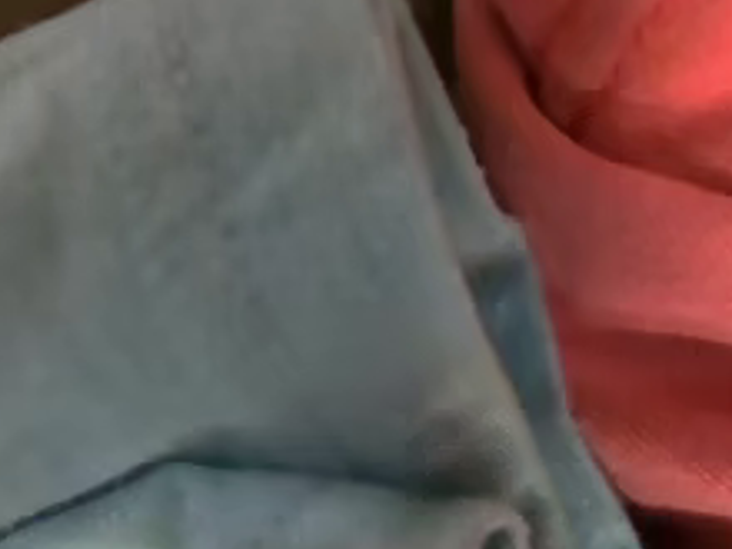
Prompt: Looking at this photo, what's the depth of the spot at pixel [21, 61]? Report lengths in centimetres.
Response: 8.3 centimetres

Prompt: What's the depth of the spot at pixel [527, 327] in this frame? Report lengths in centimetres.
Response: 9.7 centimetres

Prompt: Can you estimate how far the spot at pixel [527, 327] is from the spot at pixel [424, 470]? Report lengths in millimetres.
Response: 17 millimetres

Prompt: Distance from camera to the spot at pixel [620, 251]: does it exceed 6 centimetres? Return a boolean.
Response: True

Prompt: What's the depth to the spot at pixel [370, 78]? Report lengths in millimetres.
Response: 79 millimetres

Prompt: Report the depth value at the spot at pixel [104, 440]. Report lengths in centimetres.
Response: 9.1 centimetres

